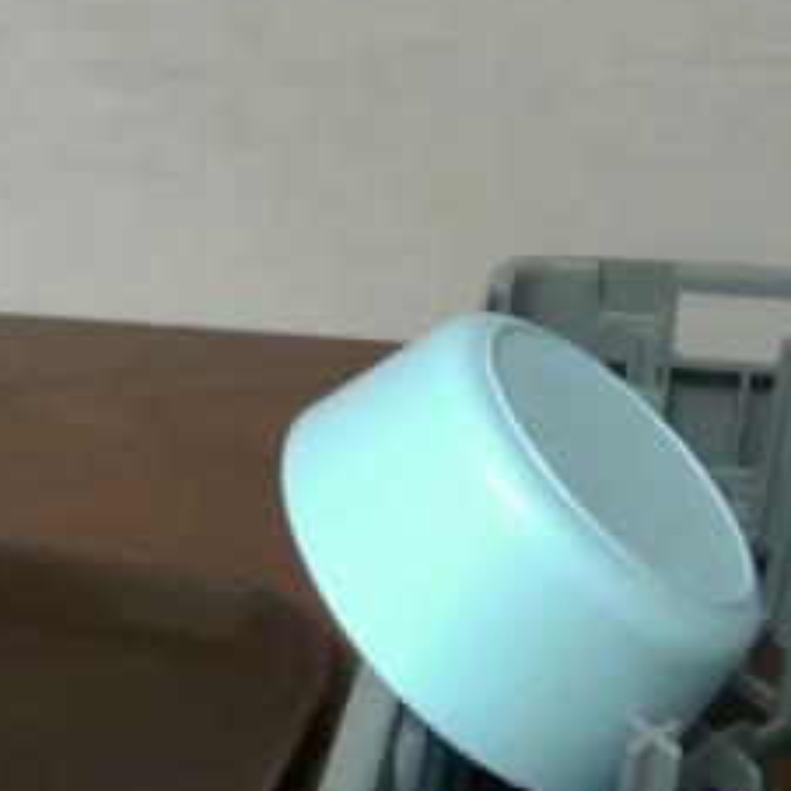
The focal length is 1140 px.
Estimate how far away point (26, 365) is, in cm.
60.2
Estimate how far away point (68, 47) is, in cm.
58.7
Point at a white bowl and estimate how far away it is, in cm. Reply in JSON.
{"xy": [512, 523], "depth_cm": 21.9}
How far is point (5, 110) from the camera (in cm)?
60.9
